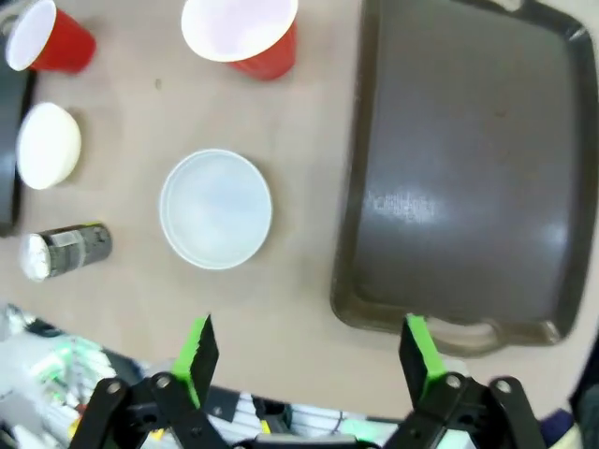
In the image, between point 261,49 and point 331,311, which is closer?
point 261,49

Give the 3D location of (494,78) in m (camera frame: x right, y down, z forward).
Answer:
(0.203, -0.164, 0.297)

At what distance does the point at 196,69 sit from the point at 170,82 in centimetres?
3.4

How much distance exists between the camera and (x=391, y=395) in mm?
353

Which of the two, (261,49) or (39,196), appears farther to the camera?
(39,196)

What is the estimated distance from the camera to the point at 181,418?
0.079 m

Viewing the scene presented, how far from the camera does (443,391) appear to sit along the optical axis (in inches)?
3.40

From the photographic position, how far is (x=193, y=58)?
1.121 ft

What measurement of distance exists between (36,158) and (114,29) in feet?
0.658

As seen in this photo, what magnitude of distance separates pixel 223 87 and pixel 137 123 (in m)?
0.117

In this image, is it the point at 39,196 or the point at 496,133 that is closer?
the point at 496,133

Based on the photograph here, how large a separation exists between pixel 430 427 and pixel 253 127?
0.323m

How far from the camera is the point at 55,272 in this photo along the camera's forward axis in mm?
285

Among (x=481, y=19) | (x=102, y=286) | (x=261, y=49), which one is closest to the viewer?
(x=261, y=49)

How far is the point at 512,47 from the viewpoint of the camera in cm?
28.8

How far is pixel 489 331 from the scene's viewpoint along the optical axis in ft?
1.044

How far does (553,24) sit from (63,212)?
68.1cm

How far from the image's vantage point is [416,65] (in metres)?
0.309

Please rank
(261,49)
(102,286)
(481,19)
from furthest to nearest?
(102,286) → (481,19) → (261,49)

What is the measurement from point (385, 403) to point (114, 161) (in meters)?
0.437

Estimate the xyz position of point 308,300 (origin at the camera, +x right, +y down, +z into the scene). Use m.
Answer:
(0.005, 0.073, 0.352)

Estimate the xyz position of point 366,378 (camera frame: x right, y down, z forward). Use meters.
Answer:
(0.070, 0.165, 0.354)

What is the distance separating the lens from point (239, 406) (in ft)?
1.750
